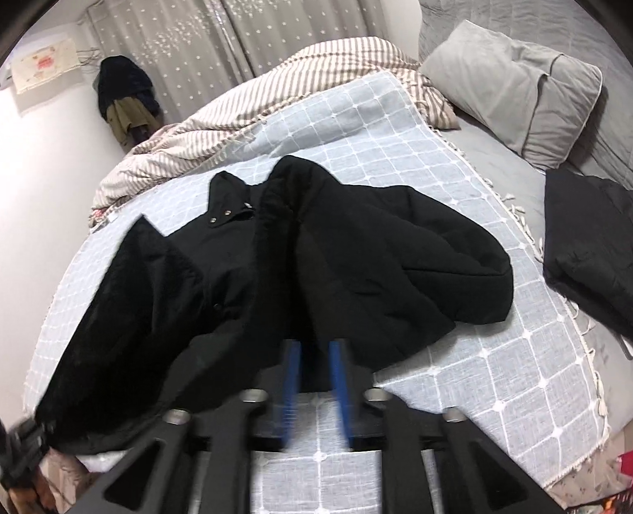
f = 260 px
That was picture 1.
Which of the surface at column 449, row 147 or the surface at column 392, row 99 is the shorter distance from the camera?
the surface at column 449, row 147
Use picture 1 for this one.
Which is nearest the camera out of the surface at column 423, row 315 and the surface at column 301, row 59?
the surface at column 423, row 315
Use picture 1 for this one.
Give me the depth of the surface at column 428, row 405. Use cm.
22.1 cm
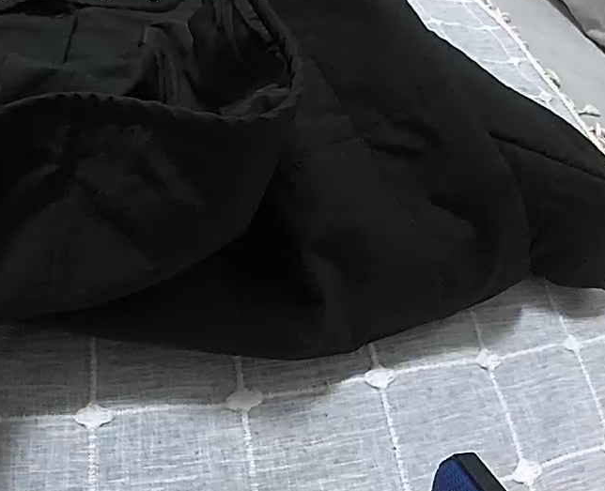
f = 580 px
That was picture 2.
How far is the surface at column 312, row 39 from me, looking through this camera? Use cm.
24.1 cm
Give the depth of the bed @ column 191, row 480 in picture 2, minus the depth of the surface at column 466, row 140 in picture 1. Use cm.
-36.5 cm
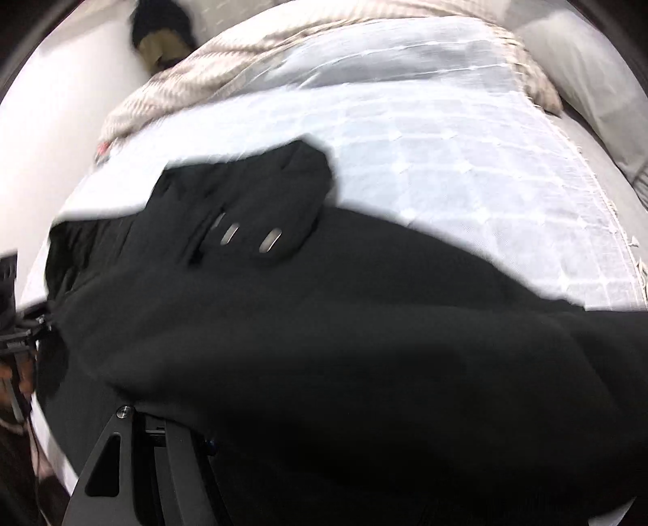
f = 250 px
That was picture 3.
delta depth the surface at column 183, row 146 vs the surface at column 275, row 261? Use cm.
22.4 cm
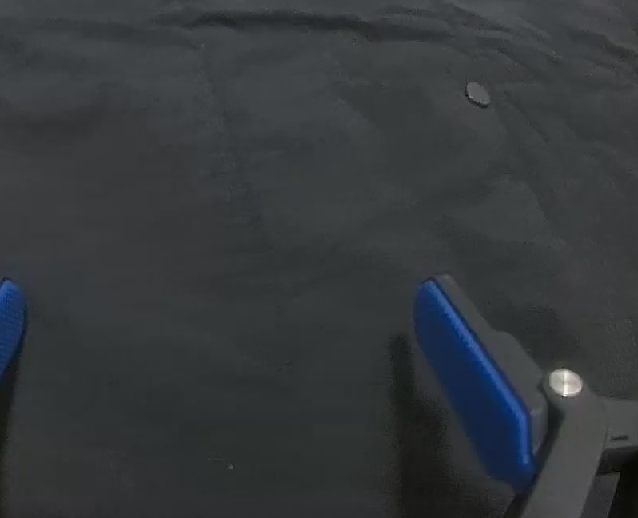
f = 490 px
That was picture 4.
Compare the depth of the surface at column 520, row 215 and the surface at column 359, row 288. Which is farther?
the surface at column 520, row 215
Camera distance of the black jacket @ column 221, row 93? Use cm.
19.7 cm
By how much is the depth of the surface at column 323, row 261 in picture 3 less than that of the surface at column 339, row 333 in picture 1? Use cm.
7.0 cm
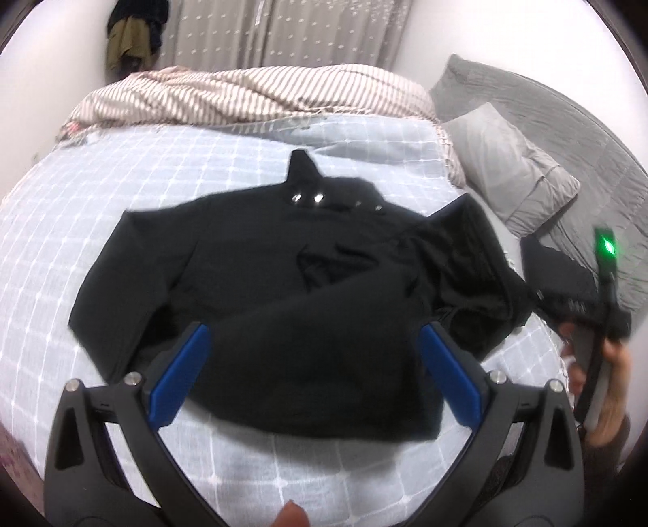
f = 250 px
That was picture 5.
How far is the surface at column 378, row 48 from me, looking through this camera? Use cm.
156.7 cm
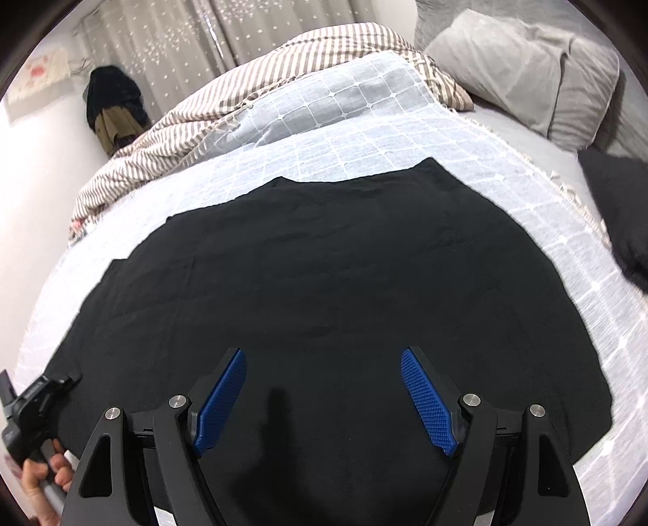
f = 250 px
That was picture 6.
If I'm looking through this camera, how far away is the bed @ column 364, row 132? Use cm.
46.8 cm
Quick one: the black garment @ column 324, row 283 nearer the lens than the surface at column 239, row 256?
yes
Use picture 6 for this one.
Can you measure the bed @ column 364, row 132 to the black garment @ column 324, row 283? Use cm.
41.1 cm
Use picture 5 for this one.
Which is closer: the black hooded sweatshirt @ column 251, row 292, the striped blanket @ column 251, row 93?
the black hooded sweatshirt
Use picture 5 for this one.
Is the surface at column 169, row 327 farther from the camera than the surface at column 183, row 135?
no
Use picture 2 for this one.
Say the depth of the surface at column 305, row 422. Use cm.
22.6 cm
